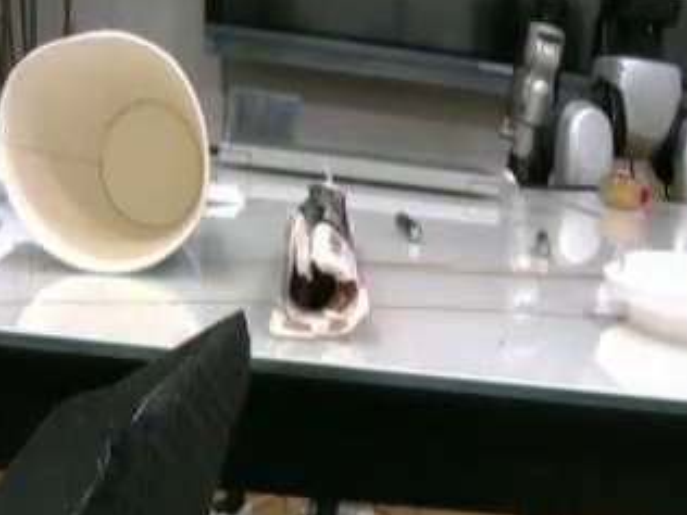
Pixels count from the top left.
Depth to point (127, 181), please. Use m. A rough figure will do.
About 0.39 m
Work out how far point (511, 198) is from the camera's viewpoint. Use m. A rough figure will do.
About 0.82 m
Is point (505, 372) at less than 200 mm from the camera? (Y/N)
N
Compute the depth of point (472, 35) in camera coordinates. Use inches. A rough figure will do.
About 99 in
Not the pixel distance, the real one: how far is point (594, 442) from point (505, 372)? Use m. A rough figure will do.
About 0.04 m
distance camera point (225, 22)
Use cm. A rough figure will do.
About 265 cm
